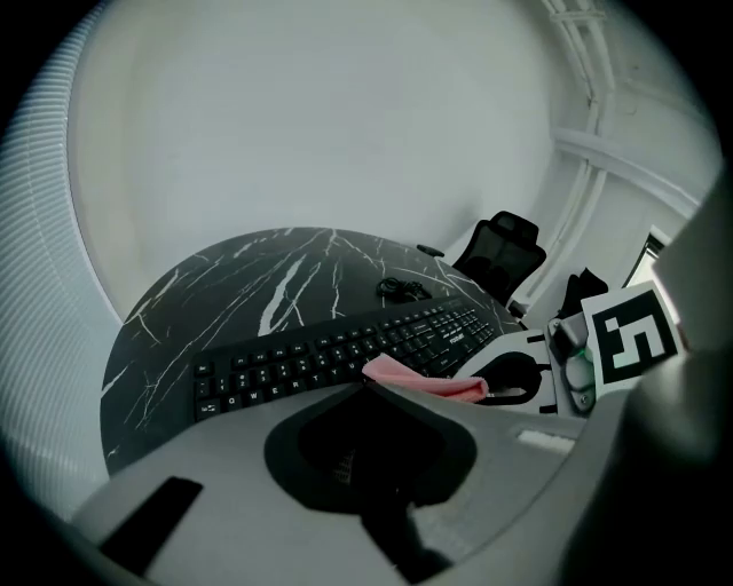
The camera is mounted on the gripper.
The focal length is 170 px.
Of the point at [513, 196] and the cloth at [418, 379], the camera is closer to the cloth at [418, 379].
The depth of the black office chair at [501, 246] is 94.4 centimeters.
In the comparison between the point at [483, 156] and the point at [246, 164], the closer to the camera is the point at [246, 164].
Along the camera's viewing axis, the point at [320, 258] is 38.3 centimeters out.
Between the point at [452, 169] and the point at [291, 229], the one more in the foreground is the point at [291, 229].
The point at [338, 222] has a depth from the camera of 80.0 centimeters.
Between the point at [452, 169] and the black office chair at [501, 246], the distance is 57.8 centimeters.
